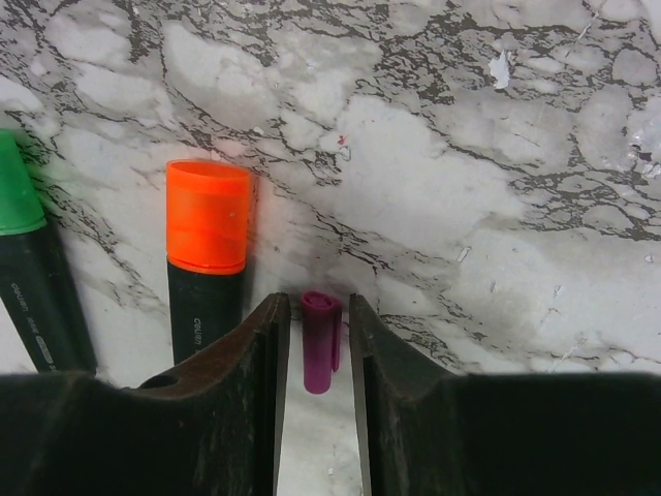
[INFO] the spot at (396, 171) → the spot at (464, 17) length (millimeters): 46
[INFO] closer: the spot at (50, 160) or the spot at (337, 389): spot at (50, 160)
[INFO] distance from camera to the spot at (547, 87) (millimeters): 115
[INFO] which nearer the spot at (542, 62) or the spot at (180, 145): spot at (542, 62)
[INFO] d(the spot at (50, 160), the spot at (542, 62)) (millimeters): 165
